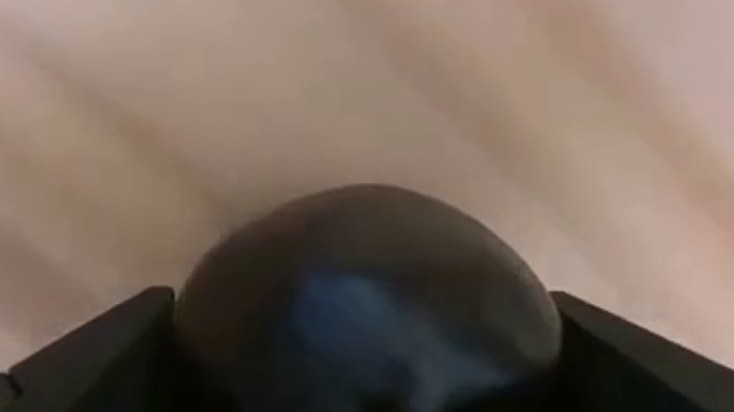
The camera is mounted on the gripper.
Does the dark ball near column 359, row 376 lie closer than 5.8 centimeters to the tips of the claw? True or false?
Answer:
true
